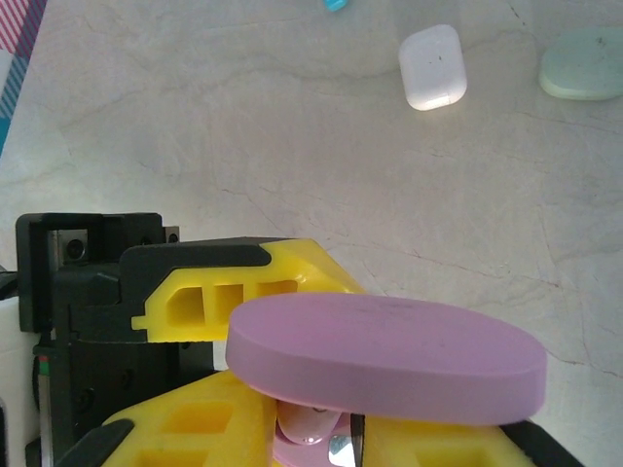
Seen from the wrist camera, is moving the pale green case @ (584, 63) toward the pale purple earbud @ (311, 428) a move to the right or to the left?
Left
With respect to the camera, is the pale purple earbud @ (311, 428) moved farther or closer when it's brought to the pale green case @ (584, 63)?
Farther
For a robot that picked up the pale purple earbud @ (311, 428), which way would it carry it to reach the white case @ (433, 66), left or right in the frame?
Right
